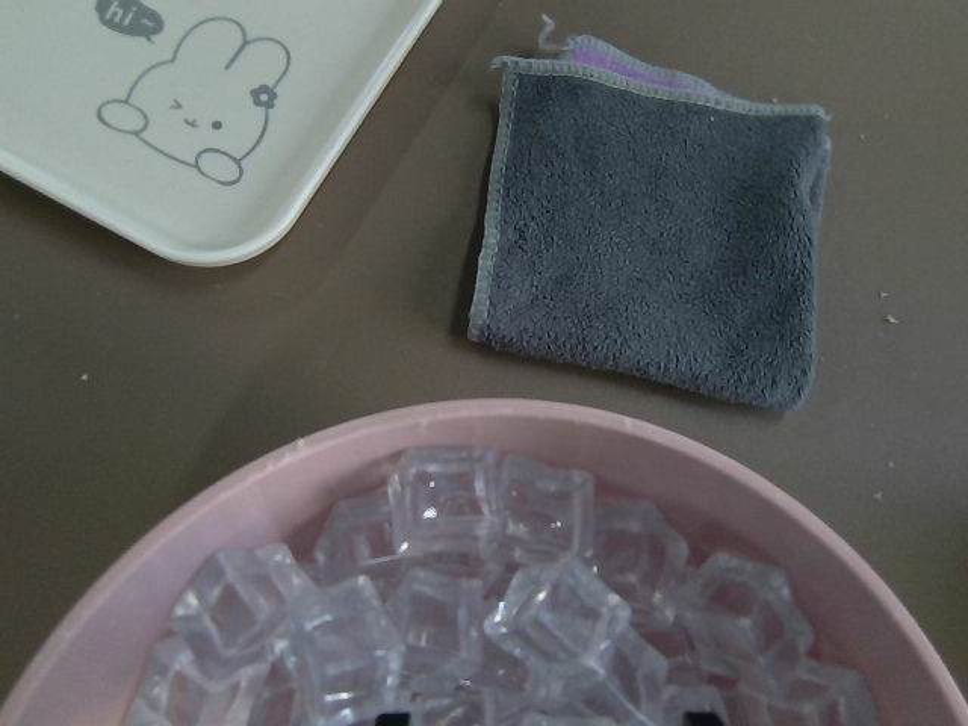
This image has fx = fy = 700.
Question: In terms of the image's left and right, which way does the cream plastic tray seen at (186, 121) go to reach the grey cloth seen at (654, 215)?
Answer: right

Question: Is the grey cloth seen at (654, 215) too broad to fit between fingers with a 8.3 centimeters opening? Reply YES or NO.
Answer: YES

